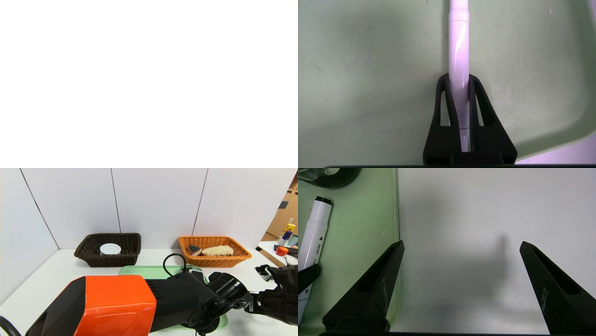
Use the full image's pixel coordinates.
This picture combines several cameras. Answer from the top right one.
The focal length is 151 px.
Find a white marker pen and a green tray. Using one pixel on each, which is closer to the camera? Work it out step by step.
White marker pen: at (458, 46), depth: about 11.0 cm
Green tray: at (368, 70), depth: about 13.0 cm
Depths: 11.0 < 13.0
Closer: white marker pen
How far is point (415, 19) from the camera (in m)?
0.13
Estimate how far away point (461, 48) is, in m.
0.11
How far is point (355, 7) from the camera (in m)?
0.12
